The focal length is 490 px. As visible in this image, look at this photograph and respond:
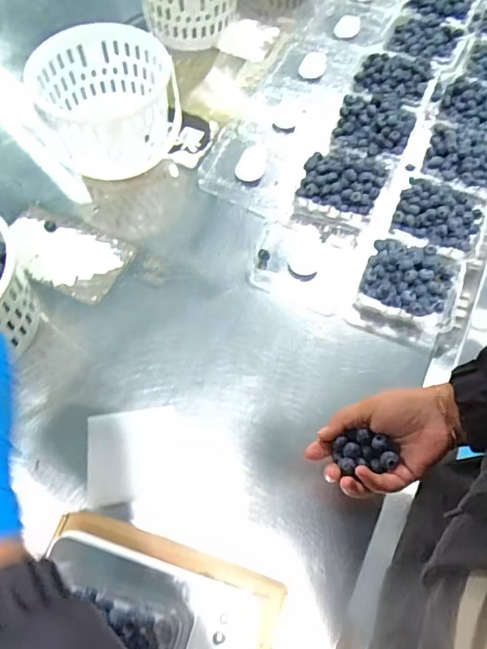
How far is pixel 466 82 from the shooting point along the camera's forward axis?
2.439 ft

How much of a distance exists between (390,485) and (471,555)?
9.97 inches

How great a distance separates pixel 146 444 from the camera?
1.737 feet

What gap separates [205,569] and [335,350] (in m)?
0.272

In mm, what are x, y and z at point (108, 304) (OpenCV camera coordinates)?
(-166, -25, 602)

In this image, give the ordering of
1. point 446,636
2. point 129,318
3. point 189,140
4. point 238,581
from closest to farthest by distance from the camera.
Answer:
point 446,636
point 238,581
point 129,318
point 189,140

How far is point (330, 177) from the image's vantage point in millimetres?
648

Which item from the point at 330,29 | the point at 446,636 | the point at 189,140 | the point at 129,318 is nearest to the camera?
the point at 446,636

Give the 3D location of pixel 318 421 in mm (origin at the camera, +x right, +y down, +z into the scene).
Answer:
(84, 108, 542)

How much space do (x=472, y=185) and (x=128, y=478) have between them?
1.905ft

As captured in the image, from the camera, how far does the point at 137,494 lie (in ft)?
1.667

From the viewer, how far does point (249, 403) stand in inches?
21.50

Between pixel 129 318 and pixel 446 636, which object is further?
pixel 129 318

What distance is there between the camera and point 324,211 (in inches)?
25.24

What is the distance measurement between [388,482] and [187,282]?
0.338 metres

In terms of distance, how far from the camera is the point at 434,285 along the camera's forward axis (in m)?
0.577

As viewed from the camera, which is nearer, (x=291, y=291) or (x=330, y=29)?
(x=291, y=291)

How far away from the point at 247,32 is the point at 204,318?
58.6 cm

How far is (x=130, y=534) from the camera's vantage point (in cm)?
45.0

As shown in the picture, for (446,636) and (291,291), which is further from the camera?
(291,291)

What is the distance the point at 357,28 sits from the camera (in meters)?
0.882

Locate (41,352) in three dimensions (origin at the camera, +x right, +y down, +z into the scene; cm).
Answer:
(-24.4, 3.3, 59.0)

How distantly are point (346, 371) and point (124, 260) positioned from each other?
313 mm
